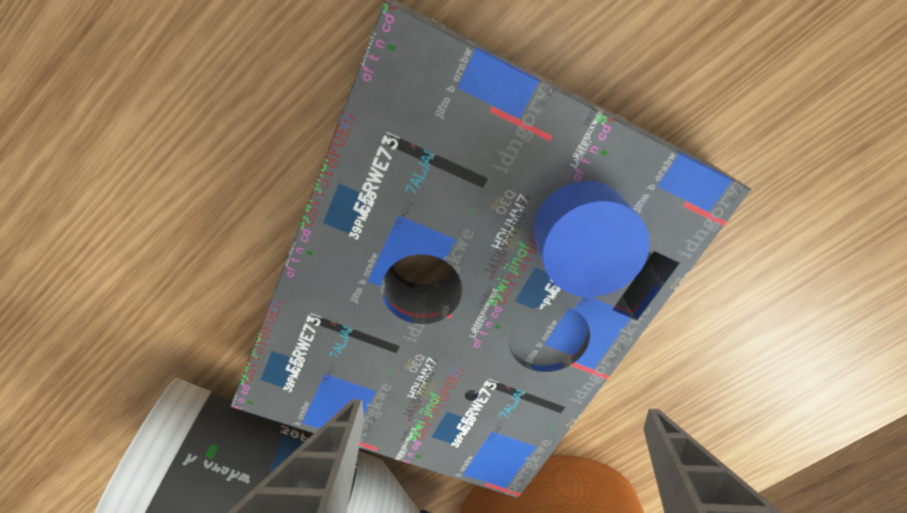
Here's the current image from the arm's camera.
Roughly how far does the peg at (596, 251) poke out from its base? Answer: 1.8 centimetres
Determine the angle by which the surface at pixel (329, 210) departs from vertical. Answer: 90°
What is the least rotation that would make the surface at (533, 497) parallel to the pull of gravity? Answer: 0°
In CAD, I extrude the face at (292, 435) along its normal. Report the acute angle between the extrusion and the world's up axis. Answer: 74°
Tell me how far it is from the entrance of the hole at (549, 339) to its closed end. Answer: 0.4 centimetres
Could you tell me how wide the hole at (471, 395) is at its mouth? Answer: 0.5 centimetres
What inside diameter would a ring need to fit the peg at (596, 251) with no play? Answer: 3.1 centimetres
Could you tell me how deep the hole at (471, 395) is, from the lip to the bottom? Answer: 0.3 centimetres
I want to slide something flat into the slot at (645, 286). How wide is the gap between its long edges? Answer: 1.1 centimetres
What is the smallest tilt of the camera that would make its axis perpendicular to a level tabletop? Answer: 27°
